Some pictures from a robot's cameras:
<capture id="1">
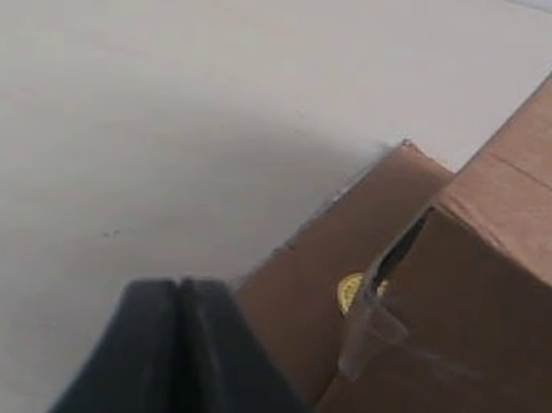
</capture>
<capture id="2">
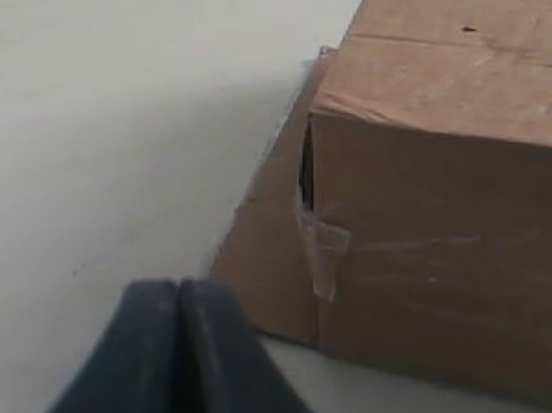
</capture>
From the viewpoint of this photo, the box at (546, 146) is 9.9 in away.
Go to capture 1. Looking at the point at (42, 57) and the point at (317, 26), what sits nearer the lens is the point at (42, 57).
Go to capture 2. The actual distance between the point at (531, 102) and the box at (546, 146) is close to 0.8 in.
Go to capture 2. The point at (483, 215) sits 10.7 in from the camera.
